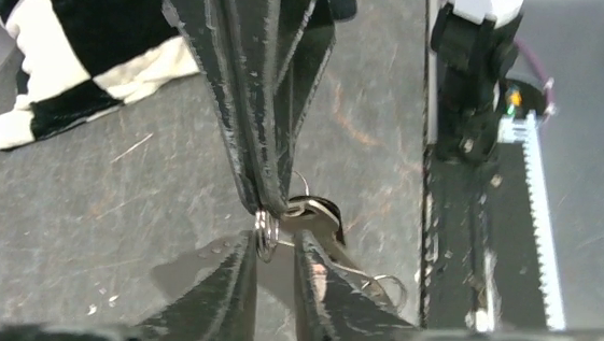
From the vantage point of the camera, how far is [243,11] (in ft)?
0.42

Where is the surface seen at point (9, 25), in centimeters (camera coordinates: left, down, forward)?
(41.5, -20.6, 63.9)

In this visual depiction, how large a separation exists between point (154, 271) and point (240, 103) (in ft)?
1.43

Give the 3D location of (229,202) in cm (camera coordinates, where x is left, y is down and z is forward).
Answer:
(8.9, 4.0, 56.8)

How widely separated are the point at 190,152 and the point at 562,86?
1.633 feet

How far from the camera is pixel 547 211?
0.52 metres

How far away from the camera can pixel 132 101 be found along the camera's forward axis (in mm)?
686

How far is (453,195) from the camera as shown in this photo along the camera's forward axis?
1.781 feet

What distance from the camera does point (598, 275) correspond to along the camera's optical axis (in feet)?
1.55

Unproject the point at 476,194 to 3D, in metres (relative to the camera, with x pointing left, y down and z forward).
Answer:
(-0.198, 0.027, 0.540)

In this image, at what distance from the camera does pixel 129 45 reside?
633 mm

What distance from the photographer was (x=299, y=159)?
23.43 inches

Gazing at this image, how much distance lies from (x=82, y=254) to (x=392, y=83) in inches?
18.22

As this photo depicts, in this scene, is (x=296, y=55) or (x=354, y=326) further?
(x=296, y=55)

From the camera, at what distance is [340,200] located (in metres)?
0.55

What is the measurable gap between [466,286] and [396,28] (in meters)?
0.42

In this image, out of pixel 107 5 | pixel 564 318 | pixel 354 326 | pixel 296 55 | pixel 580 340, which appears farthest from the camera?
pixel 107 5

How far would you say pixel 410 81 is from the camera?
2.161 ft

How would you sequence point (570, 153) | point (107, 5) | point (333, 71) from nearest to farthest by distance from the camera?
point (570, 153) → point (107, 5) → point (333, 71)

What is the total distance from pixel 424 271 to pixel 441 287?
2.4 centimetres

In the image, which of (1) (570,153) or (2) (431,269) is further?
(1) (570,153)

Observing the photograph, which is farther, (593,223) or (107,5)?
(107,5)

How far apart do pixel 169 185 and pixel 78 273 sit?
5.93 inches
